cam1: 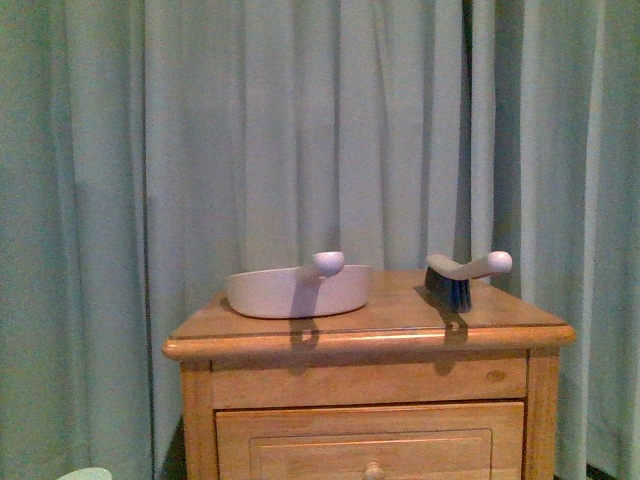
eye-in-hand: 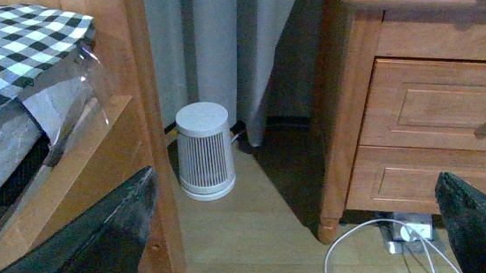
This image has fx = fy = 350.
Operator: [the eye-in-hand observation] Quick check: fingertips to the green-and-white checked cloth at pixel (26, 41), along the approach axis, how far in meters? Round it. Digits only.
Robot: 0.20
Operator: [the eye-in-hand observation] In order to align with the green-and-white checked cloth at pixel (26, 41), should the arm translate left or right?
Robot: left
